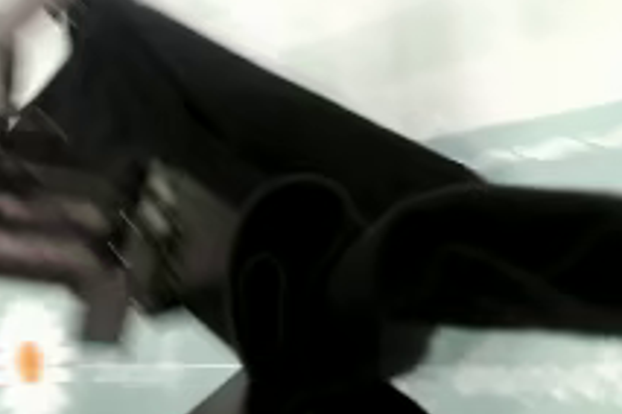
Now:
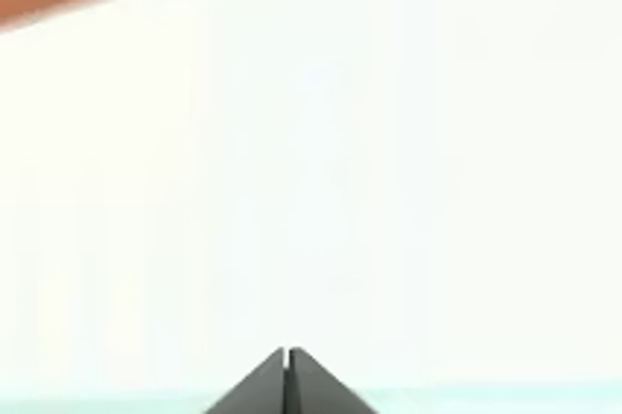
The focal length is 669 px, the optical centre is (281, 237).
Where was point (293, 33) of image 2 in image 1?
out of view
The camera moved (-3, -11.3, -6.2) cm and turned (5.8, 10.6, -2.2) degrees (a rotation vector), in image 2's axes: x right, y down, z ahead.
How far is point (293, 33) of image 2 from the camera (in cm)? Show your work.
In image 1: out of view, so can't triangulate
Depth by eye ~ 52.9 cm
